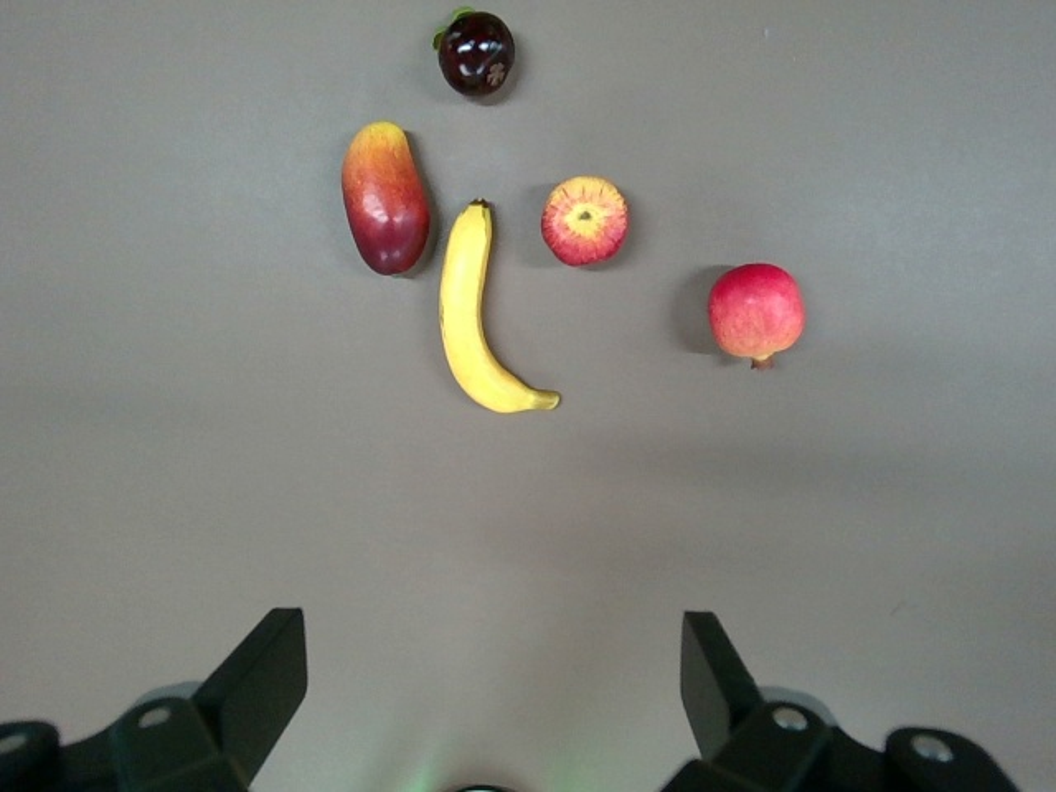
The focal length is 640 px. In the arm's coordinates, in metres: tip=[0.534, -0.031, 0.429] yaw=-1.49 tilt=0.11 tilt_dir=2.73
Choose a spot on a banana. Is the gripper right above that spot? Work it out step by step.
Banana: pixel (479, 372)
Spot straight below the gripper: (546, 384)
Error right in the image ≈ -0.057 m
Error up in the image ≈ 0.018 m
Image right, in the arm's axes = (cos(yaw), sin(yaw)) = (cos(-1.49), sin(-1.49)) = (0.081, -0.997)
Image up, in the arm's axes = (-sin(yaw), cos(yaw)) = (0.997, 0.081)
Move = error right * image right + error up * image up = -0.057 * (0.081, -0.997) + 0.018 * (0.997, 0.081) = (0.013, 0.058) m
Target = tip + move = (0.534, -0.031) + (0.013, 0.058) = (0.547, 0.027) m
Length of the move = sqrt(0.013^2 + 0.058^2) = 0.059 m
Lined up (within 0.02 m)? 0.059 >= 0.02, so no
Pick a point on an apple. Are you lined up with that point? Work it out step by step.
Apple: pixel (584, 213)
Spot straight below the gripper: (546, 384)
Error right in the image ≈ 0.033 m
Error up in the image ≈ 0.144 m
Image right, in the arm's axes = (cos(yaw), sin(yaw)) = (cos(-1.49), sin(-1.49)) = (0.081, -0.997)
Image up, in the arm's axes = (-sin(yaw), cos(yaw)) = (0.997, 0.081)
Move = error right * image right + error up * image up = 0.033 * (0.081, -0.997) + 0.144 * (0.997, 0.081) = (0.146, -0.021) m
Target = tip + move = (0.534, -0.031) + (0.146, -0.021) = (0.680, -0.052) m
Length of the move = sqrt(0.146^2 + (-0.021)^2) = 0.148 m
Lined up (within 0.02 m)? 0.148 >= 0.02, so no
